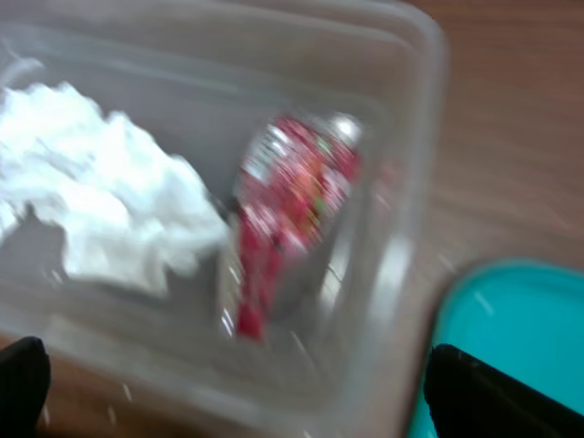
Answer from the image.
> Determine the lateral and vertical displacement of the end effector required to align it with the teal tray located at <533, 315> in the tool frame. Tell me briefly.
The gripper should go 18.2 centimeters right and 8.6 centimeters down.
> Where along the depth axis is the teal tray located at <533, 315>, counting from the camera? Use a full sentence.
The teal tray located at <533, 315> lies at roughly 24.0 centimeters from the camera.
